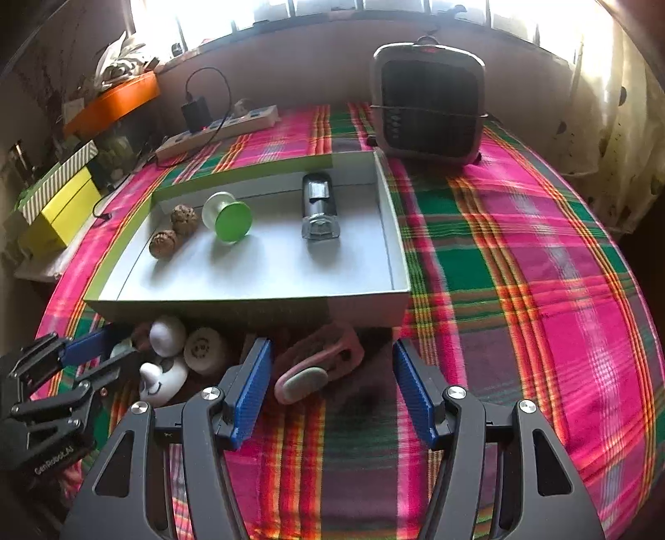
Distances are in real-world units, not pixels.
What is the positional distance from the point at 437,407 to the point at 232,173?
0.237 m

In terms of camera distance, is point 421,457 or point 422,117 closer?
point 421,457

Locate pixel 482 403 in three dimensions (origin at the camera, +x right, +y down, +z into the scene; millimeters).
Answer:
(50, 41, 66)

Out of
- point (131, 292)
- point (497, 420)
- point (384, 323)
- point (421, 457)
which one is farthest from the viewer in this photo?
point (131, 292)

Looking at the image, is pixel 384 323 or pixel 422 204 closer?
pixel 384 323

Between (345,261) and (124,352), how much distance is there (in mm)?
157

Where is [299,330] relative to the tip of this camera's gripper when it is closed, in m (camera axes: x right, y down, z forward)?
(-0.017, -0.008, 0.006)

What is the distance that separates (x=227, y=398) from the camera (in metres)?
0.072

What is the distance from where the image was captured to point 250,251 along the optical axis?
0.188 m

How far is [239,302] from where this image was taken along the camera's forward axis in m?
0.118

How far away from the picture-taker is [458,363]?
12.1 cm

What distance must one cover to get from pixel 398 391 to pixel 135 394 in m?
0.171

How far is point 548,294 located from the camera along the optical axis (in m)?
0.135

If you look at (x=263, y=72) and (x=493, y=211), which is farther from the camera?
(x=263, y=72)

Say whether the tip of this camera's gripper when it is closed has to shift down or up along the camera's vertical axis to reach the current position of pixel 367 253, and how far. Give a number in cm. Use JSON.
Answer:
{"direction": "up", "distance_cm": 5.4}

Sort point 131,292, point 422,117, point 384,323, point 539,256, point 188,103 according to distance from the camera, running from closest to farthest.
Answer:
point 384,323, point 539,256, point 131,292, point 422,117, point 188,103

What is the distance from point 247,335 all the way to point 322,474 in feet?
0.275

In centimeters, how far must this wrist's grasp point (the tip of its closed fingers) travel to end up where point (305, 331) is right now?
1.8

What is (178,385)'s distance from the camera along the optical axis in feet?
0.377

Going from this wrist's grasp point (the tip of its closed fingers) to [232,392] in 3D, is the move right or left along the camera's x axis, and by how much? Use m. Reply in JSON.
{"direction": "left", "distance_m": 0.034}

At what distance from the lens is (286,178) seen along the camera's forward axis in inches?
8.56

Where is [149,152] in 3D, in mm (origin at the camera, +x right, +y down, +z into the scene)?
(-444, -310, 456)

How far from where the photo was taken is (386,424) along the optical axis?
0.108 meters

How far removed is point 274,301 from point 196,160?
1.167ft

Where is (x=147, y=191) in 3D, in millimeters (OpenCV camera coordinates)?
(-289, -138, 311)

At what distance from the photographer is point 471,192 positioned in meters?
0.207

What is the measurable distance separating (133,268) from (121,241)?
30mm
